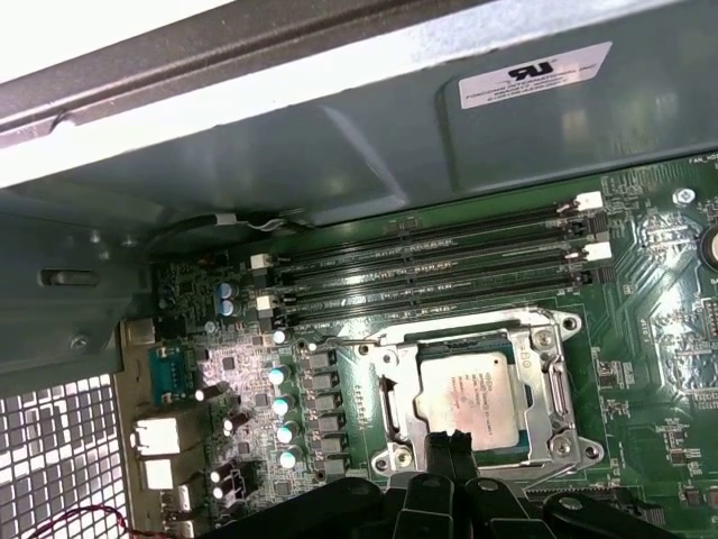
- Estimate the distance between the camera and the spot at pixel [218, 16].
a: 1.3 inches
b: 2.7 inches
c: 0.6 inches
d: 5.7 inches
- b
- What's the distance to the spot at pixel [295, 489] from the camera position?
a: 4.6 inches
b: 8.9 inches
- b
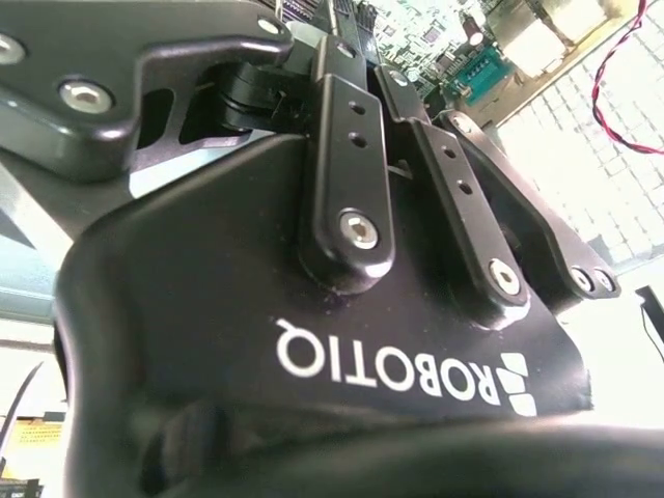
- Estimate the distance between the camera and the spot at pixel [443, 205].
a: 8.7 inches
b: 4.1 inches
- b
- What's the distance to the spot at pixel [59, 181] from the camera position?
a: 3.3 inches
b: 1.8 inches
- a
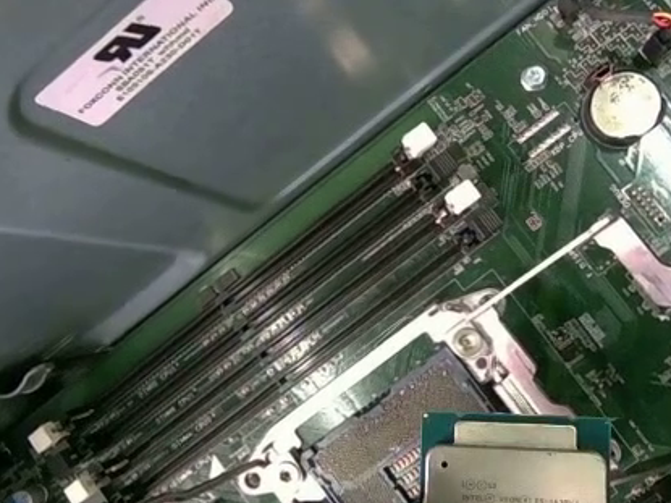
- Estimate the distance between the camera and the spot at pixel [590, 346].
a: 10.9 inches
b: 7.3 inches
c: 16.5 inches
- b
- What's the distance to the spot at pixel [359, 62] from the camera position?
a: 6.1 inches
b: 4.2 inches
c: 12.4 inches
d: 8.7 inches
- a
